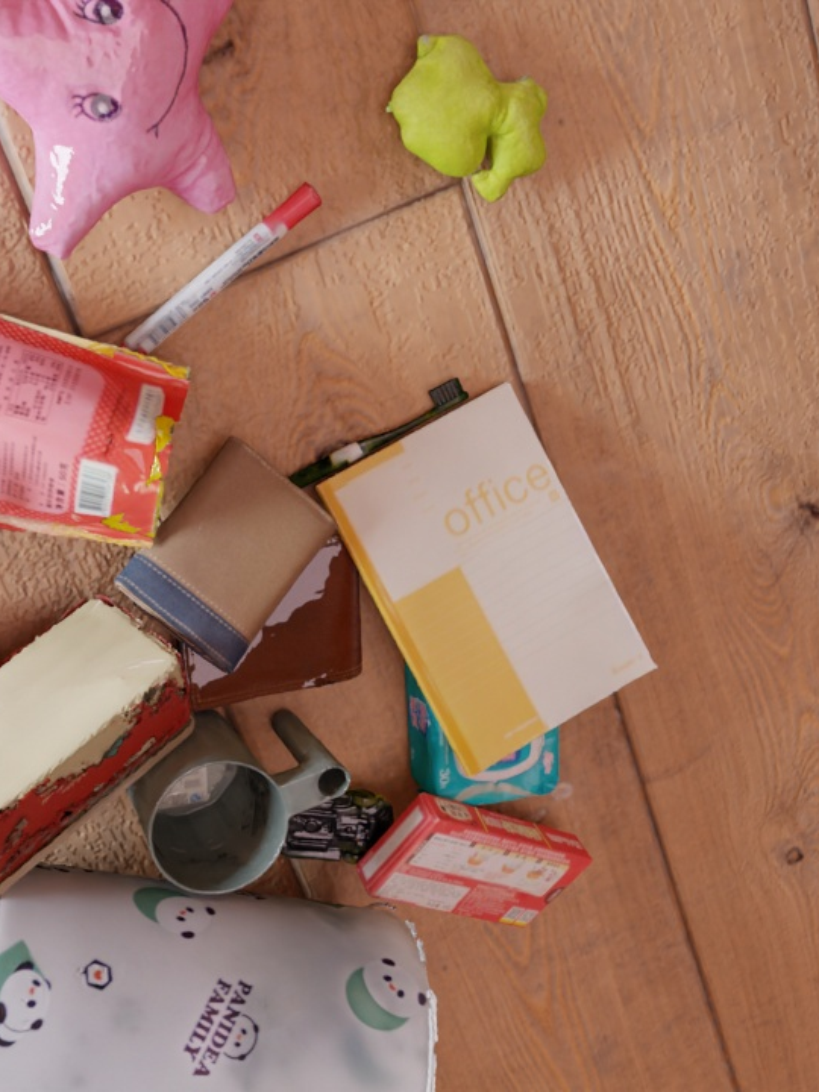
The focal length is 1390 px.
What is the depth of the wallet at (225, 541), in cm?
82.4
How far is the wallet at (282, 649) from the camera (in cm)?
86.5
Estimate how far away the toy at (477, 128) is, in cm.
81.5
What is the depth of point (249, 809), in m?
0.805
